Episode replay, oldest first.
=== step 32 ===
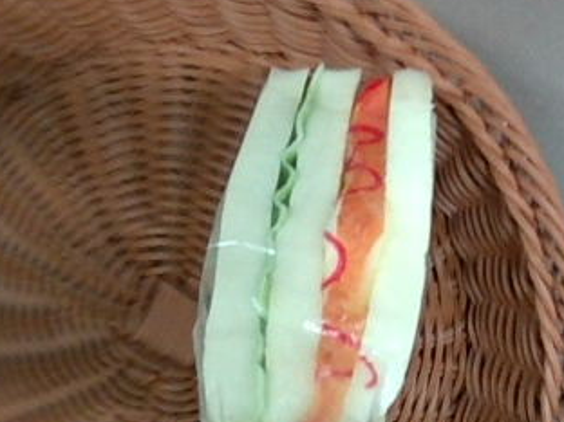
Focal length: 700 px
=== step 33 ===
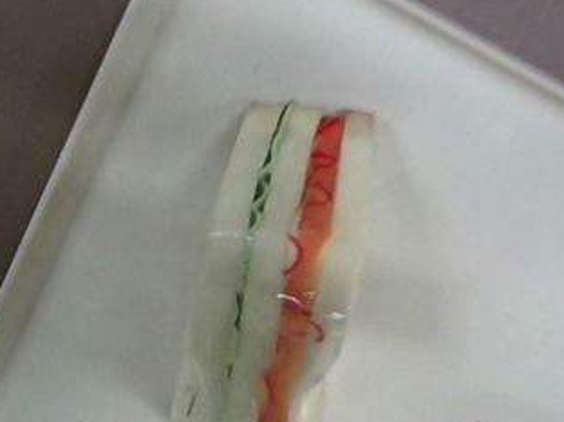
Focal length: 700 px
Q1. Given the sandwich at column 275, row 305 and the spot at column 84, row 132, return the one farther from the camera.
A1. the spot at column 84, row 132

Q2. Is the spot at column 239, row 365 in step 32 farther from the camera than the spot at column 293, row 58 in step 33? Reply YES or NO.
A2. NO

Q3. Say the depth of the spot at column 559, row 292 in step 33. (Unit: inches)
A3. 10.8 in

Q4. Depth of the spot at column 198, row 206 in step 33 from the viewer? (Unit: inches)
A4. 11.0 in

